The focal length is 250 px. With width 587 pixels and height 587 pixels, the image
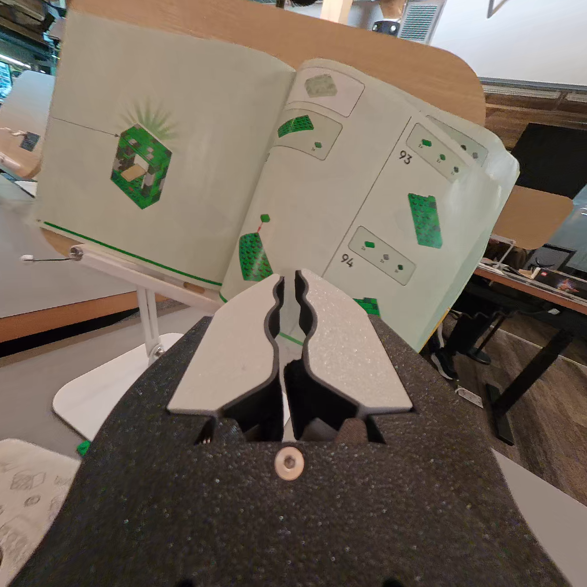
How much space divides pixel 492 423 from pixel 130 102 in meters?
2.11

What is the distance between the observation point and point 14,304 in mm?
291

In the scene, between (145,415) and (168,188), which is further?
(168,188)

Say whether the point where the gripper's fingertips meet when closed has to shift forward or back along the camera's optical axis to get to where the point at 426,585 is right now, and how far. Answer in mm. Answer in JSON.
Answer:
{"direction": "back", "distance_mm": 107}

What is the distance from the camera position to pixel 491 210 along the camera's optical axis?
0.619 ft

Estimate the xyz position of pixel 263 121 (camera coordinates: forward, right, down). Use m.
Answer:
(0.182, -0.022, -0.127)

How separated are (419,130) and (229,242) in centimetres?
15.3

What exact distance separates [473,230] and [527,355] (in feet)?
11.38

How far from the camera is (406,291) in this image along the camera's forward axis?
0.18 metres

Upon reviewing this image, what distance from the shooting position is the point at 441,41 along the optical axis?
2702 millimetres

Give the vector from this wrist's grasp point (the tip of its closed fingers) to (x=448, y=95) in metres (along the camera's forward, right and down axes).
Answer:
(0.025, 0.107, -0.126)

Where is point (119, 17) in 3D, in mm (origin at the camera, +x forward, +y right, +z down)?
(194, -138, -218)

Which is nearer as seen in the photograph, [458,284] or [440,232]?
[440,232]

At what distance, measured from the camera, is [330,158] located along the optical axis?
15.9 centimetres

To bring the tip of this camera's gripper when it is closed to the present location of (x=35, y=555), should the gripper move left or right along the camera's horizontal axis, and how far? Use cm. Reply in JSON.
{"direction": "left", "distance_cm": 4.3}

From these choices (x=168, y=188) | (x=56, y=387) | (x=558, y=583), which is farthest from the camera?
(x=56, y=387)

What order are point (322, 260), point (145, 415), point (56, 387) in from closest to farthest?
point (145, 415) → point (322, 260) → point (56, 387)

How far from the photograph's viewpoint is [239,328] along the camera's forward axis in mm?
89

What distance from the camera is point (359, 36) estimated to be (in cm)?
17.4

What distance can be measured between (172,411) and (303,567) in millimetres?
43

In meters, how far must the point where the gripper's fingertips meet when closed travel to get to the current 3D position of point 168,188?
0.13

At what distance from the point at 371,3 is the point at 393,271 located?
4.39 metres

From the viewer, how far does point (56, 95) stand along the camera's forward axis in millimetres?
209

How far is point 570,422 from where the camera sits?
1.75m

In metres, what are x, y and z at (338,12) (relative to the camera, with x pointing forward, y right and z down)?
(2.023, 0.368, -2.307)

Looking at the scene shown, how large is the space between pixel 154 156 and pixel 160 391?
0.657ft

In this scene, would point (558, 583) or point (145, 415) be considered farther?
point (145, 415)
